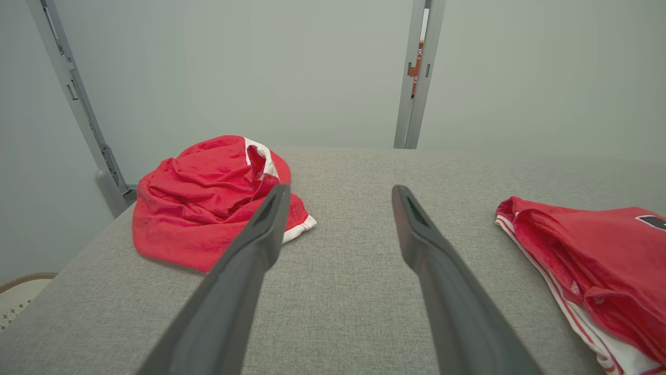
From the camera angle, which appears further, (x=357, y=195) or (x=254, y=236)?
(x=357, y=195)

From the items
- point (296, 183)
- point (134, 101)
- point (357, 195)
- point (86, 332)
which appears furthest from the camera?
point (134, 101)

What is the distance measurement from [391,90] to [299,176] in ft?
1.61

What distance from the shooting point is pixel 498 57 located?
2.272 ft

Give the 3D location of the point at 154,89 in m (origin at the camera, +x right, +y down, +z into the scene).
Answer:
(-0.538, -0.270, 0.747)

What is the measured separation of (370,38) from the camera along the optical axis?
2.226 feet

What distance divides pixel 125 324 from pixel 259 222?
0.693 ft

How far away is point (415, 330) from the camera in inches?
7.88

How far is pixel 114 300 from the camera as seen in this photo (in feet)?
0.71

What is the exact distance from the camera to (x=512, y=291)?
0.740 feet

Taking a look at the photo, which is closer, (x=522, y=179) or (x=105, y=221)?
(x=522, y=179)

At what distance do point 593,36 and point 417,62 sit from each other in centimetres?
48.9

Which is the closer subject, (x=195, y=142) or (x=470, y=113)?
(x=470, y=113)

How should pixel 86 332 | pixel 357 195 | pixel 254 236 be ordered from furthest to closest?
pixel 357 195
pixel 86 332
pixel 254 236

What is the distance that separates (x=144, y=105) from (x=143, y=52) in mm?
157

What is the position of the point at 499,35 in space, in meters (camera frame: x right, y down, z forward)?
(0.446, -0.388, 0.665)

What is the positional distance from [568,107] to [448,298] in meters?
1.01

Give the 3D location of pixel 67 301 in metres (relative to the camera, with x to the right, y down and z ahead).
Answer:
(-0.243, 0.112, 0.217)

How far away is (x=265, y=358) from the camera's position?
0.18 m

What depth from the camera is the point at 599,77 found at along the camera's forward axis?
0.71 metres

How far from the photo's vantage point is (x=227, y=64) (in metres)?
0.71

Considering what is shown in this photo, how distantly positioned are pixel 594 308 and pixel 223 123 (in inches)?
34.13

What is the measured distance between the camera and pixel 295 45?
689 millimetres
